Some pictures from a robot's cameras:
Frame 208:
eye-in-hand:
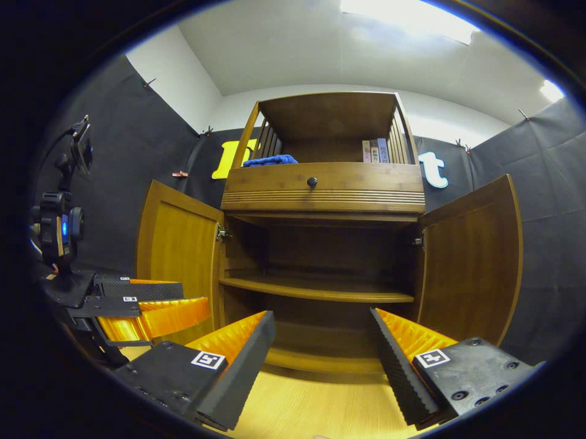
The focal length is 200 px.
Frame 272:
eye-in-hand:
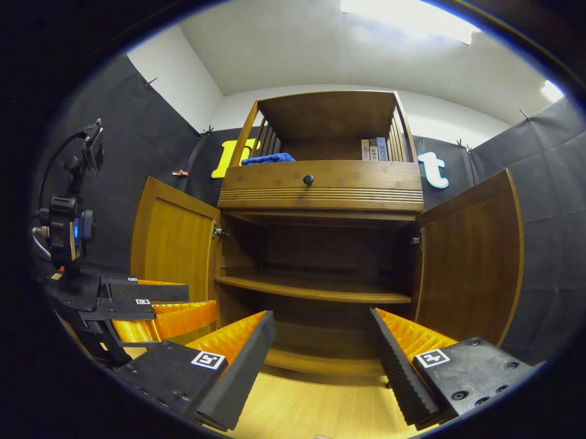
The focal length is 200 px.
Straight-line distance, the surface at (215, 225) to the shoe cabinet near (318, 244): 396 mm.
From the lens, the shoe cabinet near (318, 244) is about 737 mm away.
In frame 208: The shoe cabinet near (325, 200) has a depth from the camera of 471 mm.
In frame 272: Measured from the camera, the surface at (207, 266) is 484 mm away.
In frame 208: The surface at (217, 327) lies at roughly 476 mm from the camera.
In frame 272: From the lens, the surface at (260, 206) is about 506 mm away.
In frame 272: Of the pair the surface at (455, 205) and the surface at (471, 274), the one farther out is the surface at (455, 205).
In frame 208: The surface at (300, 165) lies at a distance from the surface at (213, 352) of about 518 mm.
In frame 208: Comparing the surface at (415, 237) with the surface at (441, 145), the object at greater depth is the surface at (441, 145).
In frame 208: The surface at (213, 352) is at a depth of 76 mm.
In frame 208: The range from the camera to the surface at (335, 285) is 572 mm.
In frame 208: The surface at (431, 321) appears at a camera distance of 273 mm.
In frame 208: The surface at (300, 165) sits 525 mm from the camera.
